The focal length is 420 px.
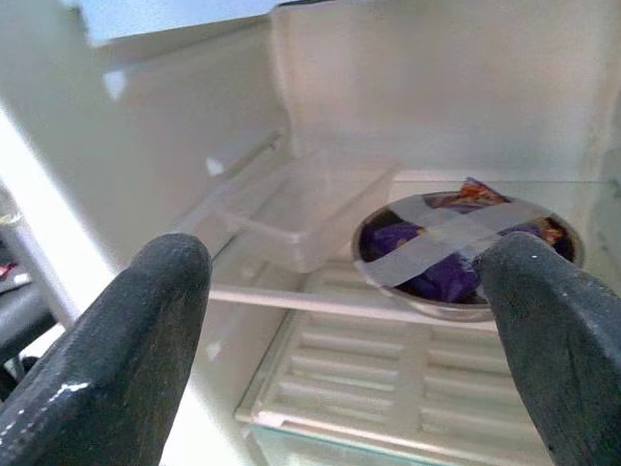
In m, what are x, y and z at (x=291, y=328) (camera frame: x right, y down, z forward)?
(-0.023, 0.119, 0.525)

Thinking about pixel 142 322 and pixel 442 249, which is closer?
pixel 142 322

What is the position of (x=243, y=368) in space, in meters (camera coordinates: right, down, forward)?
(-0.069, 0.140, 0.436)

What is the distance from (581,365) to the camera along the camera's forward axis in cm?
6.5

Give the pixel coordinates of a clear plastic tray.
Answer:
[296,203]

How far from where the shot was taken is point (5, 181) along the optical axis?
8.63 inches

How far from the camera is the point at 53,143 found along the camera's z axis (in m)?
0.24

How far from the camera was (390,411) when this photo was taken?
41.1 centimetres

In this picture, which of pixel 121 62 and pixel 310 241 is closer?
pixel 121 62

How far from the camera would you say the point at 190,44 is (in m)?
0.33

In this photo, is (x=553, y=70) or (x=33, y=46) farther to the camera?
(x=553, y=70)

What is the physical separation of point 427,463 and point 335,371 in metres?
0.13

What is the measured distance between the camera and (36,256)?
0.793ft

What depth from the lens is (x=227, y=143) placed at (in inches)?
15.41

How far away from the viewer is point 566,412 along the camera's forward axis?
0.227 ft

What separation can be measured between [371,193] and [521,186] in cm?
17.1

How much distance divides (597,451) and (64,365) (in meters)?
0.08

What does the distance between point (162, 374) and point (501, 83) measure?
438 millimetres
